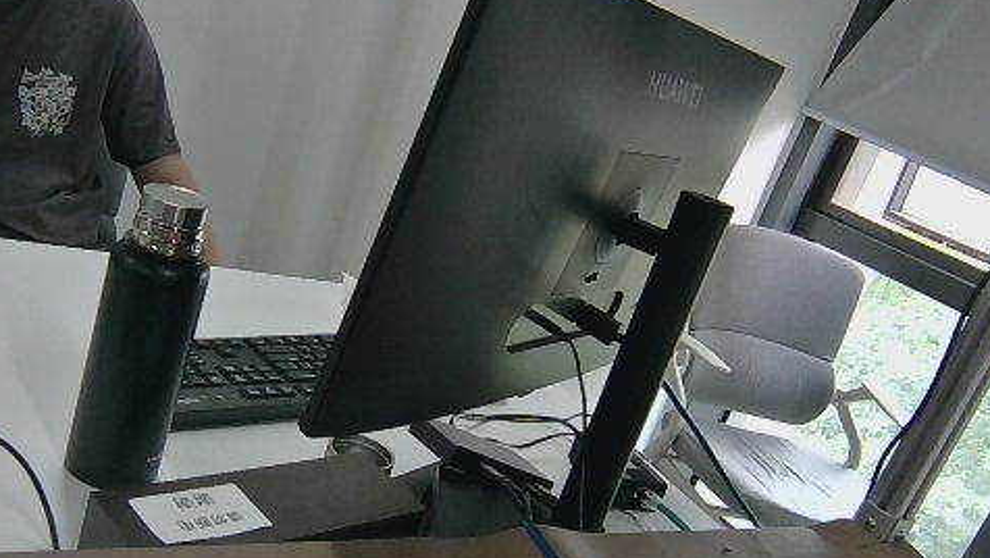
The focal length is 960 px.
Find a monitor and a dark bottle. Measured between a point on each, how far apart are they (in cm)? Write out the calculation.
Monitor: pixel (585, 107), depth ~ 62.6 cm
Dark bottle: pixel (154, 284), depth ~ 66.2 cm
Difference across the image ~ 31.1 cm
Depth difference = 66.2 - 62.6 = 3.6 cm
Distance = sqrt(difference across the image**2 + depth difference**2) = sqrt(31.1**2 + 3.6**2) = 31.3 cm
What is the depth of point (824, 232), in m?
2.413
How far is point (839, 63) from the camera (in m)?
2.350
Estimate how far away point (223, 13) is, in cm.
229.9
